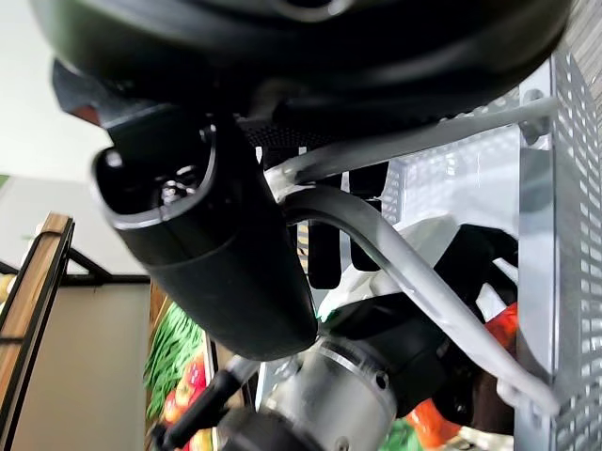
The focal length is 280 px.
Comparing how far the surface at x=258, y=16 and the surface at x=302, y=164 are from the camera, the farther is the surface at x=302, y=164.
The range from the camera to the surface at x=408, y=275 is 9 cm.
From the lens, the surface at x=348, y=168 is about 9 cm away.
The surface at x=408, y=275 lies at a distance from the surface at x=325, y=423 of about 9 cm.
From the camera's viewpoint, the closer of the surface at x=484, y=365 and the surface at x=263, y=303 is the surface at x=263, y=303.
